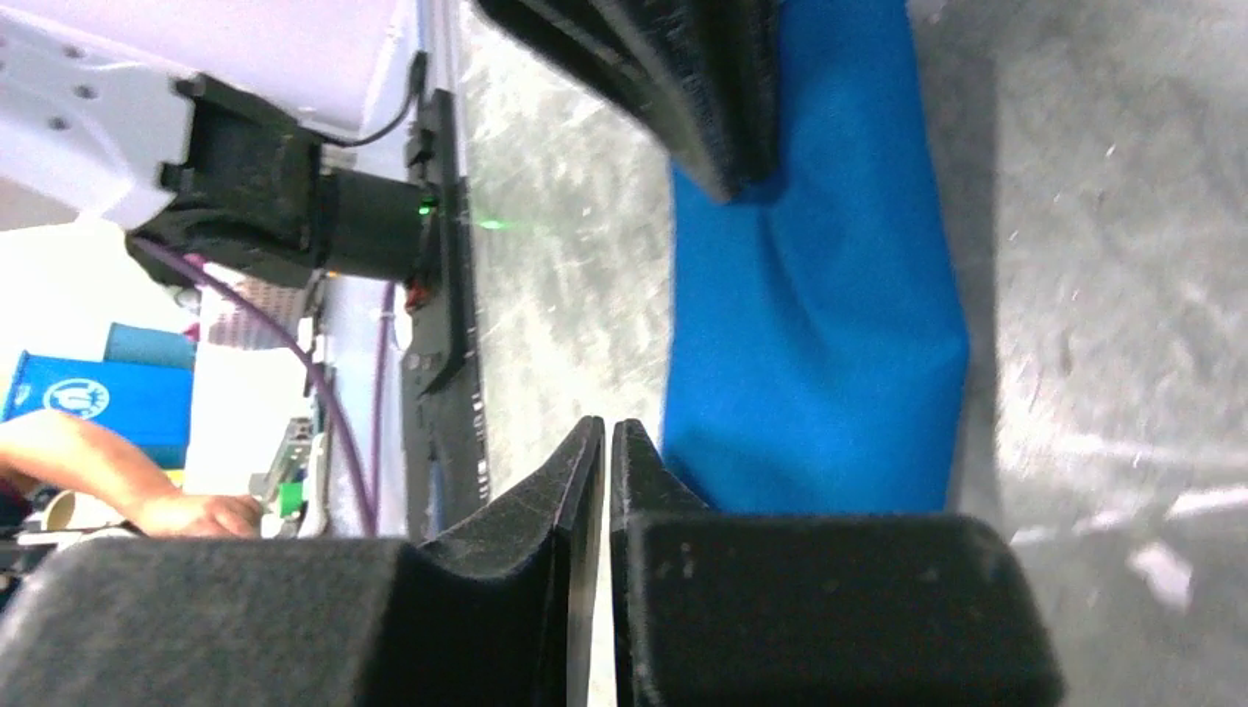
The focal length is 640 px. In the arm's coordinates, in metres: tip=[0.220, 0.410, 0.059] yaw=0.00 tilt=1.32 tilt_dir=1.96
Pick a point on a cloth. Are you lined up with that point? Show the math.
Cloth: at (817, 374)
Where the gripper would land if lowered vertically: (678, 436)
Gap right in the picture ~ 0.040 m
Gap up in the picture ~ 0.010 m
Picture right, in the arm's axes = (cos(yaw), sin(yaw)) = (cos(0.00), sin(0.00)) = (1.000, 0.000)
Picture up, in the arm's axes = (-sin(yaw), cos(yaw)) = (0.000, 1.000)
Move = gap right * picture right + gap up * picture up = 0.040 * (1.000, 0.000) + 0.010 * (0.000, 1.000) = (0.040, 0.010) m
Goal = tip + move = (0.220, 0.410) + (0.040, 0.010) = (0.260, 0.420) m
Distance to move = sqrt(0.040**2 + 0.010**2) = 0.041 m
Lined up (within 0.02 m)? 0.041 >= 0.02, so no
